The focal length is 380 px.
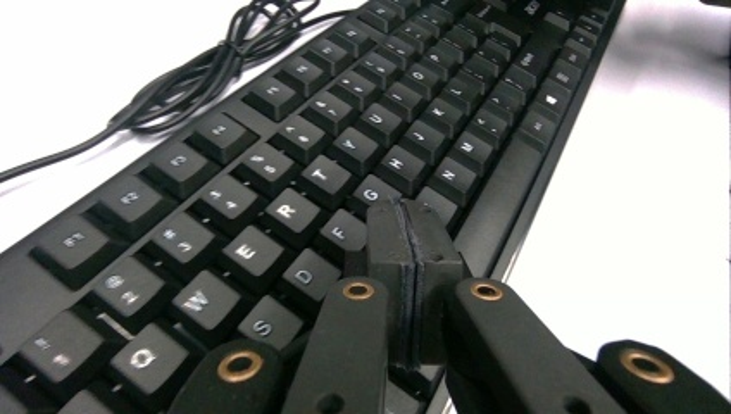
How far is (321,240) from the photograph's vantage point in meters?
0.123

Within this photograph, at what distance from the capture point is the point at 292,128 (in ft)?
0.472

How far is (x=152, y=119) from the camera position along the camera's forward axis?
15.1cm

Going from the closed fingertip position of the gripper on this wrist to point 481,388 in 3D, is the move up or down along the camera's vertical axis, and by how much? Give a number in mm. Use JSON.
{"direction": "down", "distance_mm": 23}

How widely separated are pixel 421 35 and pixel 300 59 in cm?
6.9

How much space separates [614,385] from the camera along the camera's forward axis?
0.052 meters

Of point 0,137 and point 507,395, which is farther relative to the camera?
point 0,137

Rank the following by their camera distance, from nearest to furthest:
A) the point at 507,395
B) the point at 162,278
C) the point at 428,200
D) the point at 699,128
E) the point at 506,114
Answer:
the point at 507,395 → the point at 162,278 → the point at 428,200 → the point at 506,114 → the point at 699,128

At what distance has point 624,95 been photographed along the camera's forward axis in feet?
0.760

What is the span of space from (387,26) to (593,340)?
17.2cm

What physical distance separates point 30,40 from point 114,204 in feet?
0.416

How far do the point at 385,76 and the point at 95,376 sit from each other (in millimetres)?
150

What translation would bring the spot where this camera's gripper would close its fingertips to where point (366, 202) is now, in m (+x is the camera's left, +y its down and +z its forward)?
(0.009, -0.009, 0.019)

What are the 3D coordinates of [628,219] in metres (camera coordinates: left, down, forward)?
(-0.125, 0.006, 0.176)

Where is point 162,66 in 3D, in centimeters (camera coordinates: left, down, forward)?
(9.8, -6.8, 18.1)

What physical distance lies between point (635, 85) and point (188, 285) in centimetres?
28.0

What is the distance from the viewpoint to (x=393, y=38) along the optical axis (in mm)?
188

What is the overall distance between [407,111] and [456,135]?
0.078ft

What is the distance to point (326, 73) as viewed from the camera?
0.170 m

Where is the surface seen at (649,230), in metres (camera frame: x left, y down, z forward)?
(-0.134, 0.011, 0.175)

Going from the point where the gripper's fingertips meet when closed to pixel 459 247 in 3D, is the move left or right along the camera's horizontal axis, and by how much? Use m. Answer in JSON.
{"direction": "right", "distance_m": 0.023}

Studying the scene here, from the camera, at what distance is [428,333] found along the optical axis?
0.253 ft

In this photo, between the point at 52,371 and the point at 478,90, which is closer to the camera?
the point at 52,371

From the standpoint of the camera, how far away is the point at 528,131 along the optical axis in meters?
0.171

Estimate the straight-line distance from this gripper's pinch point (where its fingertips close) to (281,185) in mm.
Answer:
46

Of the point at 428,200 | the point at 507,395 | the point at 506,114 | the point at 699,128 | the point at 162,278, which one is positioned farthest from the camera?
the point at 699,128

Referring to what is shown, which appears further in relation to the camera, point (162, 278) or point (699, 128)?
point (699, 128)
